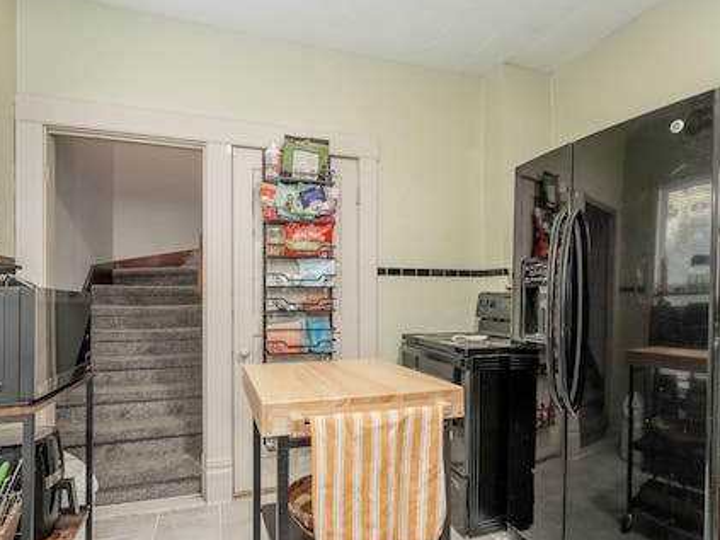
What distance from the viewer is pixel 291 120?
298 cm

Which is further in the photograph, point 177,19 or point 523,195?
point 177,19

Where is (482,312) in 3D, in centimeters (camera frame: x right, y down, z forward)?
(81, 29, 316)

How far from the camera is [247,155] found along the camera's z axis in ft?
9.47

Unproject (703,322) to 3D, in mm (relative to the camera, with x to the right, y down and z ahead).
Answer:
(1012, 157, 1388)

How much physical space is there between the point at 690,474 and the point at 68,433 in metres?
3.58

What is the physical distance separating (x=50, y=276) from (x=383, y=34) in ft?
7.51

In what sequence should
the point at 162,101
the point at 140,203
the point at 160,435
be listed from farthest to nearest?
1. the point at 140,203
2. the point at 160,435
3. the point at 162,101

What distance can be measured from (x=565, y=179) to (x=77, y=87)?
2.48m

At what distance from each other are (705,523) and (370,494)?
1041 mm

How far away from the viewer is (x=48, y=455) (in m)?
1.56

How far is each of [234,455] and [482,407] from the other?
1.48m

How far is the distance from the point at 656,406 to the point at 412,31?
2.36 meters

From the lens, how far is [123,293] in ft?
14.8

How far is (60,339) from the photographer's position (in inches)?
56.2

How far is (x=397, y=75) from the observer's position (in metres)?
3.23

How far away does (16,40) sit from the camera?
2.50 meters

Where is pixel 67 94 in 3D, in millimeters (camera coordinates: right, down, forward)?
(-1520, -905, 2575)

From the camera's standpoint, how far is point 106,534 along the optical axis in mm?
2377

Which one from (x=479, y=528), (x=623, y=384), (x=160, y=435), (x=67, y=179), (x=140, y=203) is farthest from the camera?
(x=140, y=203)

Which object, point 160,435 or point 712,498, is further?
point 160,435

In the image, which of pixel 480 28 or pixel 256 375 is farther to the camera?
pixel 480 28

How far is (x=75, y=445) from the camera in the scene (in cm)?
321
